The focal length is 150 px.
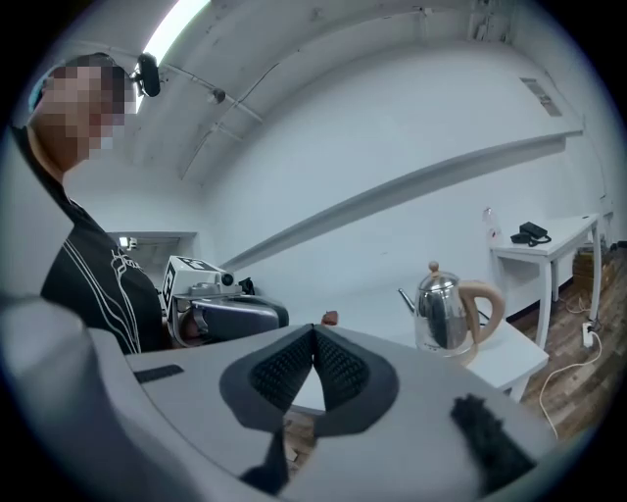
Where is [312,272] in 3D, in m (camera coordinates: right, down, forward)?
(-0.033, 0.205, 1.414)

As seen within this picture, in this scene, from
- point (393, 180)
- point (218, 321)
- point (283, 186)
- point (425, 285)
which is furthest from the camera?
point (283, 186)

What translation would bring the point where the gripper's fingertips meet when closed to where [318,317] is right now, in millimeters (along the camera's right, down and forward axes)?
(42, 618, 1314)

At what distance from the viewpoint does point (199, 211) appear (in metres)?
1.998

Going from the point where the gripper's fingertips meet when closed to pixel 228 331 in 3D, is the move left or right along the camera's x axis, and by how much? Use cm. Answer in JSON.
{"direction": "left", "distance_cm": 7.9}

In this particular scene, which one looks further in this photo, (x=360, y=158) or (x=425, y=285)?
(x=360, y=158)

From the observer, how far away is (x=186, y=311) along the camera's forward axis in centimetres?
13.6

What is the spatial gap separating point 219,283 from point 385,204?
3.997 ft

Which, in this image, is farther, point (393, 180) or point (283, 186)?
point (283, 186)

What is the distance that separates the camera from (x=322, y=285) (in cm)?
137.5

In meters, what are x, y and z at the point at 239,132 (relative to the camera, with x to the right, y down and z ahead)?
(-1.023, -1.593, 1.547)

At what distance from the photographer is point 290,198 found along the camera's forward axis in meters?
1.313

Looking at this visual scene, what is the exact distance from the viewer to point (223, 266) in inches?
75.55

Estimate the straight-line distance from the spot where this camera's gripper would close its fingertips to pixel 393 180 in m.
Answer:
1.163

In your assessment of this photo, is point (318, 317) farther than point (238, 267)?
No

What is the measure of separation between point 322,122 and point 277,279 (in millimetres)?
1679

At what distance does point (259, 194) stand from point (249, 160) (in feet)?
1.784

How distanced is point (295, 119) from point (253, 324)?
6.075 ft

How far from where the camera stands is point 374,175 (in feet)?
3.212

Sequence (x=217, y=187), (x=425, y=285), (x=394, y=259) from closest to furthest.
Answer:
(x=425, y=285), (x=394, y=259), (x=217, y=187)

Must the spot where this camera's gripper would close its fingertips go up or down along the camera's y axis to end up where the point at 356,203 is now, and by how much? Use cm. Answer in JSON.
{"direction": "up", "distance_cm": 45.2}

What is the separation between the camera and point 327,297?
1.359m

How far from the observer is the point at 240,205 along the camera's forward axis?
1644 millimetres

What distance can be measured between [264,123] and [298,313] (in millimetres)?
2321

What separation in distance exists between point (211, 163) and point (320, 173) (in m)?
1.924

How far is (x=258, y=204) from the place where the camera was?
1.505 m

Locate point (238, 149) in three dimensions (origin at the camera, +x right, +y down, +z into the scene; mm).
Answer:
(-1058, -1397, 1664)
